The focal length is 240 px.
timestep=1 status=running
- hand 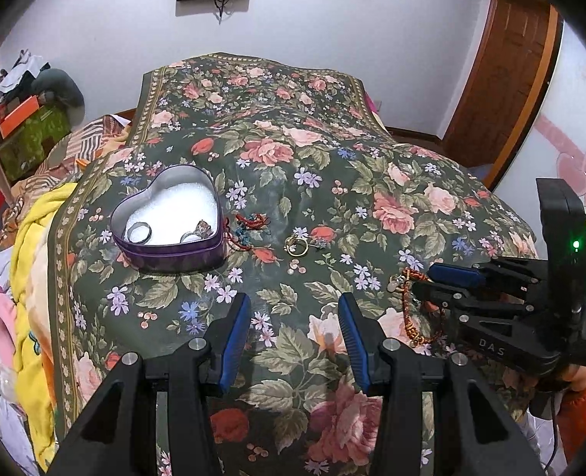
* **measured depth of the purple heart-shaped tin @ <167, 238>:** 6in
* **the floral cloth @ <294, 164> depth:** 10in
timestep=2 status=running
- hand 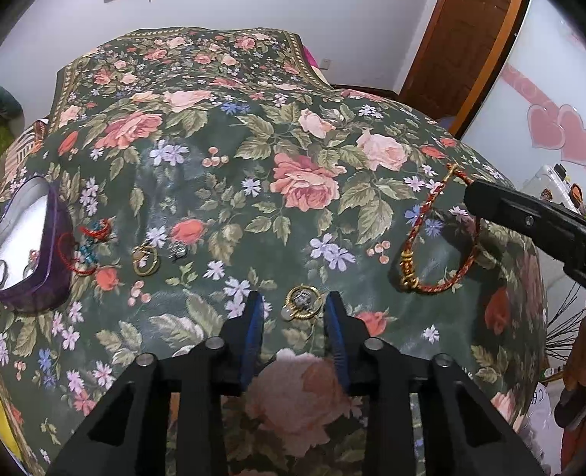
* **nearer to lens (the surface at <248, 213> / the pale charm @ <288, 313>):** The pale charm @ <288, 313>
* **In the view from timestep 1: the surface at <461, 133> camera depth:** 61in
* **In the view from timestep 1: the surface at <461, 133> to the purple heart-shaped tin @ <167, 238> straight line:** 90in
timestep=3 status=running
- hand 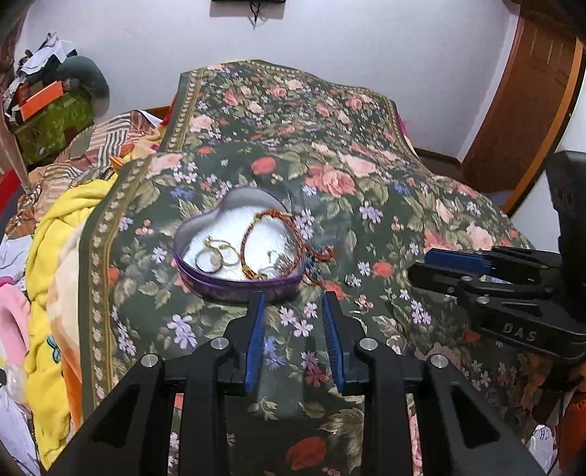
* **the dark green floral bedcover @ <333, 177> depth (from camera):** 10in
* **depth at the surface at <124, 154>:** 25in
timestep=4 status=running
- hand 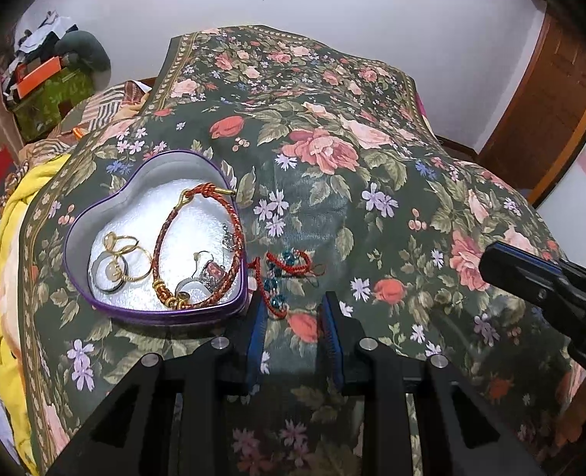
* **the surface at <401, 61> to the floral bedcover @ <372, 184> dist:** 62in
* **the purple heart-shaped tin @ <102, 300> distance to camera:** 3in
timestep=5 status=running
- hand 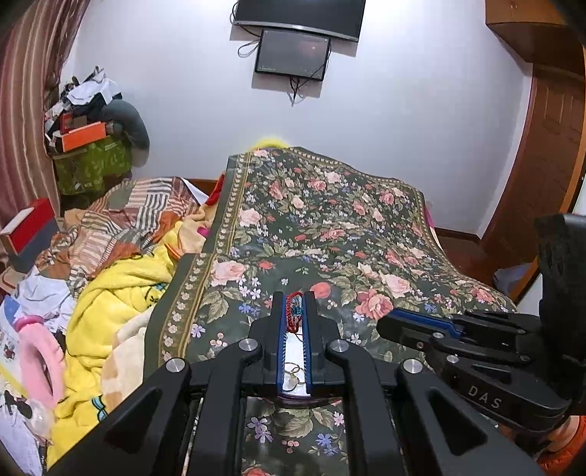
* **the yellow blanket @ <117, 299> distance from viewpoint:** 12in
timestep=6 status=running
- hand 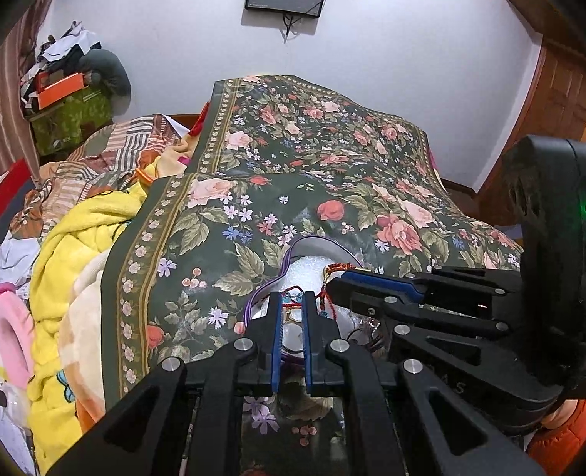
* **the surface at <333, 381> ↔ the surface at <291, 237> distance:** 6in
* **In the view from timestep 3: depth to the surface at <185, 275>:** 6in
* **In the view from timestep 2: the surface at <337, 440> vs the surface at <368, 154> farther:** The surface at <368, 154>
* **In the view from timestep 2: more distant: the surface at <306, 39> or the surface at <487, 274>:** The surface at <306, 39>
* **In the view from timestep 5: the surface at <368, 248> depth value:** 19in
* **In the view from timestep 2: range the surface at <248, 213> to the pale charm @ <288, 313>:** 3in
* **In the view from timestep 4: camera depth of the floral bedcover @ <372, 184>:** 6in
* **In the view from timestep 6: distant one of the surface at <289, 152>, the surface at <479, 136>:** The surface at <479, 136>
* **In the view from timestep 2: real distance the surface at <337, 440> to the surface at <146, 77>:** 25in
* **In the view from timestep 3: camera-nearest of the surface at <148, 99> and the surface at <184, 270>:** The surface at <184, 270>
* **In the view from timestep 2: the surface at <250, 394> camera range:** 4in
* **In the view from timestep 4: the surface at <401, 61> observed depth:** 43in
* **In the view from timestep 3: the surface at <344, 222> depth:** 9in
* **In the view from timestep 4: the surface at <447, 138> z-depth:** 64in
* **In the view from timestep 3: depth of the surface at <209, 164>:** 10in
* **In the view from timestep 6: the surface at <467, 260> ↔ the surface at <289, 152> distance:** 16in
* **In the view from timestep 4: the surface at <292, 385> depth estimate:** 4in
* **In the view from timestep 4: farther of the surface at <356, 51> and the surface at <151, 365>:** The surface at <356, 51>
